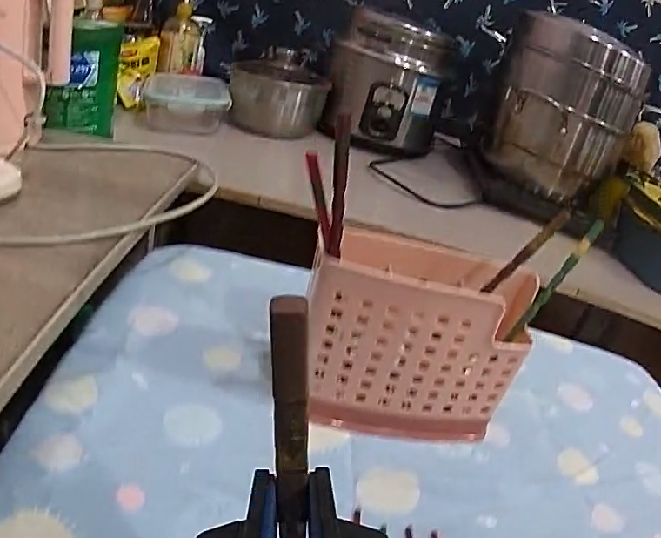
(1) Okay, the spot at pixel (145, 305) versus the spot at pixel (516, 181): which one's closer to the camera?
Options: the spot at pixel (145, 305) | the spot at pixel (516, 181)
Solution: the spot at pixel (145, 305)
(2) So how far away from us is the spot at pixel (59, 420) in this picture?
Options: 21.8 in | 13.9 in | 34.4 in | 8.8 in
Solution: 13.9 in
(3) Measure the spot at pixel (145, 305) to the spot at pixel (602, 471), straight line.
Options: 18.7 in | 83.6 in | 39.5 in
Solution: 18.7 in
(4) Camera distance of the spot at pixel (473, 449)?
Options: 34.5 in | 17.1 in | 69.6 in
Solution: 17.1 in
